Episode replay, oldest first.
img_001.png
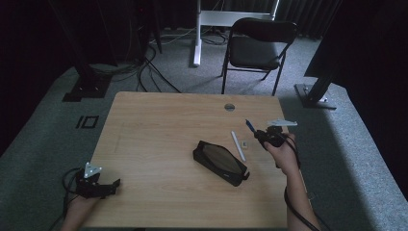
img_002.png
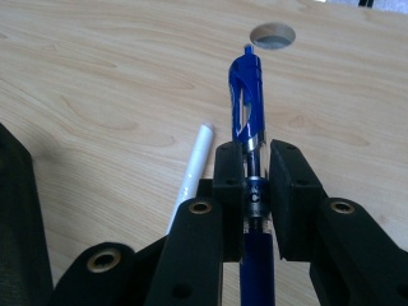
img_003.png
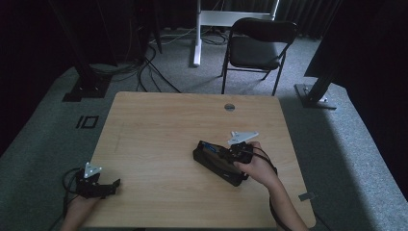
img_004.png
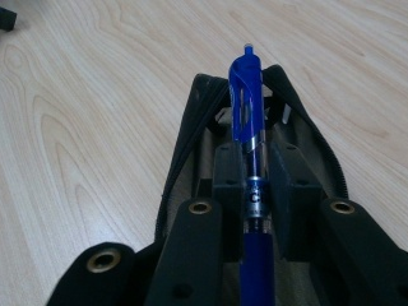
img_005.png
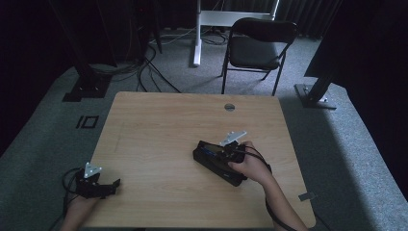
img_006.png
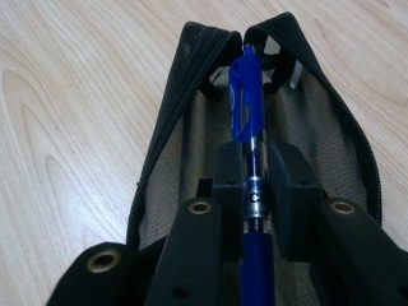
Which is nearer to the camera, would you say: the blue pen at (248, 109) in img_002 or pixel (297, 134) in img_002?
the blue pen at (248, 109) in img_002
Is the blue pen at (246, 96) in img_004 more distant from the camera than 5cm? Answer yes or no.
yes
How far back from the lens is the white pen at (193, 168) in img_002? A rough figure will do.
~21cm
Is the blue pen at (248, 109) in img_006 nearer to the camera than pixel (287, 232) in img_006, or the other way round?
pixel (287, 232) in img_006
